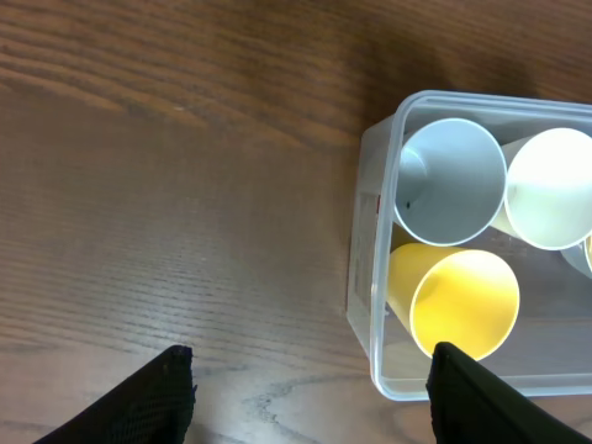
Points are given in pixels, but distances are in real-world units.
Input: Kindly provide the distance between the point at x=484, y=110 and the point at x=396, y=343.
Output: It's about 0.181 m.
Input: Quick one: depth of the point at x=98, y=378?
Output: 0.311 m from the camera.
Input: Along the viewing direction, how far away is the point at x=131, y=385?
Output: I'd say 0.072 m.
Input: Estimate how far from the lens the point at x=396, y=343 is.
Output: Somewhere near 0.310 m.
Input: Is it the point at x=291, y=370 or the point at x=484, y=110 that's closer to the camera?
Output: The point at x=484, y=110 sits closer.
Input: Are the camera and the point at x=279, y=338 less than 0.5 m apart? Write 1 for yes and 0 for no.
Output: 1
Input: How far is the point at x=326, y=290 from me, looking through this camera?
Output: I'd estimate 0.331 m.
